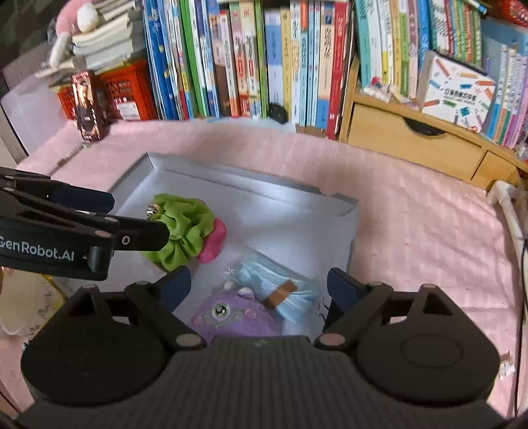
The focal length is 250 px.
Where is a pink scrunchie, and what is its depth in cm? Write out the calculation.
Location: (214, 241)
Opposite edges: (205, 263), (222, 222)
Span in the image = √((222 − 205)² + (263 − 222)²) = 44 px
Physical span ≈ 4.5 cm
Distance = focal length × physical span / span in the image = 250 × 4.5 / 44 = 25.6 cm
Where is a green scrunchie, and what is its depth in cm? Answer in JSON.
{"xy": [185, 231], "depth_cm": 20.8}
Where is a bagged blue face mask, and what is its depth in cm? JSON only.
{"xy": [274, 277], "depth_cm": 22.0}
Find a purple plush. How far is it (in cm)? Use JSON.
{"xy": [231, 317], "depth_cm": 17.5}
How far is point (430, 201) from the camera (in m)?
0.287
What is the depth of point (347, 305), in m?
0.100
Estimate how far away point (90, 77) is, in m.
0.348
